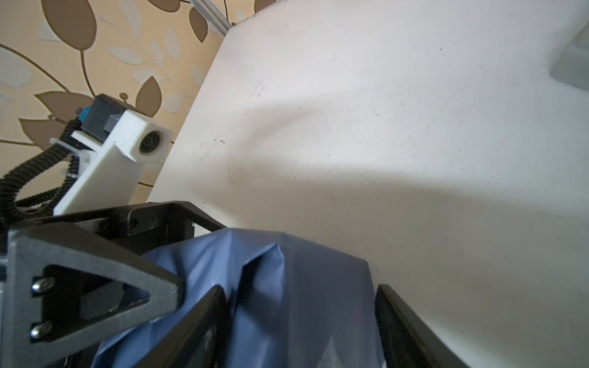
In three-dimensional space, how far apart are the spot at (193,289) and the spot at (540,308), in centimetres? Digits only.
20.3
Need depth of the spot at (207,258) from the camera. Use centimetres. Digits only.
11.1
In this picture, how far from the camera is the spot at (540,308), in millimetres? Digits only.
123
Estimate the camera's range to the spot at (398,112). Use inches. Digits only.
8.6
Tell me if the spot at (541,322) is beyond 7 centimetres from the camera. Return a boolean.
True
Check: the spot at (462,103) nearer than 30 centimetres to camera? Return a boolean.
True
